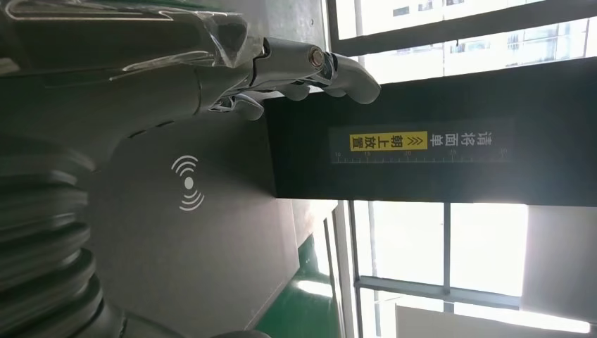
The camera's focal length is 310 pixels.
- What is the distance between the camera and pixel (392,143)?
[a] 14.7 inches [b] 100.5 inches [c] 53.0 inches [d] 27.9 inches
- [a]
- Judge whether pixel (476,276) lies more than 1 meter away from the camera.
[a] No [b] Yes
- [b]
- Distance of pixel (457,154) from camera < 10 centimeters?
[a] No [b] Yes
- [a]
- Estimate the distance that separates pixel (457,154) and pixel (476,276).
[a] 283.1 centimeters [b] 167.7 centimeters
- [a]
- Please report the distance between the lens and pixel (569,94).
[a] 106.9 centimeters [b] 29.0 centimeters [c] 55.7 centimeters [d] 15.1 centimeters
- [b]
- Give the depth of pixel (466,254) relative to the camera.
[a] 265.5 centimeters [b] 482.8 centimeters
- [a]
